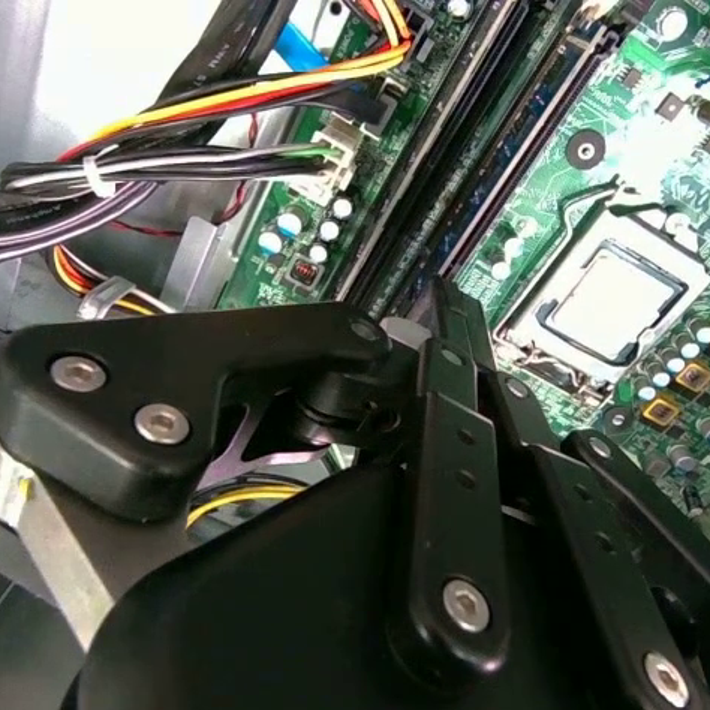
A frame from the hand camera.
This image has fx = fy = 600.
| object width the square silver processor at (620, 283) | 2.6 in. |
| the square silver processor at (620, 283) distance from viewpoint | 7.8 in. |
